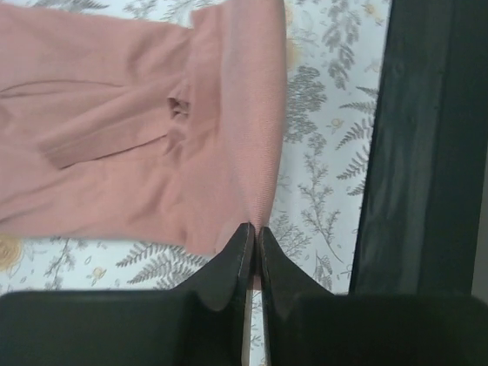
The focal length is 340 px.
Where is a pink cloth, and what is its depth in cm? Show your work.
Location: (136, 130)
Opposite edges: (136, 21), (136, 239)
Size in pixels = 239 − 21 = 218 px
Actual size ≈ 21.6 cm
Depth = focal length × actual size / size in pixels = 340 × 21.6 / 218 = 33.7 cm
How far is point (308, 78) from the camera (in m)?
0.35
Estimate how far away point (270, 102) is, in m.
0.17
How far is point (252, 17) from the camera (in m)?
0.17
